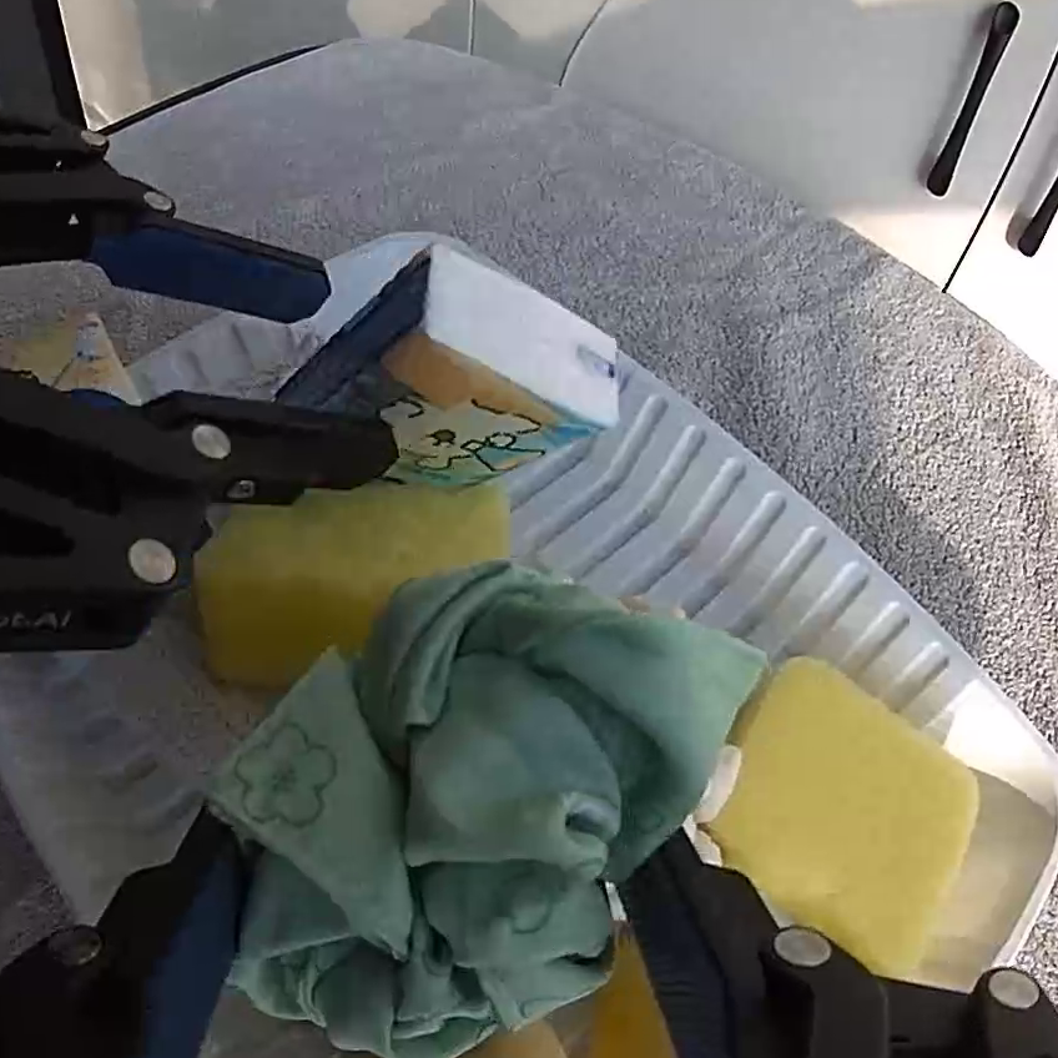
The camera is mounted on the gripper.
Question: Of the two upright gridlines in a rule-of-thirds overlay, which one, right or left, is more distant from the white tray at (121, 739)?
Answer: right

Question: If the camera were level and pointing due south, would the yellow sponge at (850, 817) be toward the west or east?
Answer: west

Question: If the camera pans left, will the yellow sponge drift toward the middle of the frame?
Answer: no

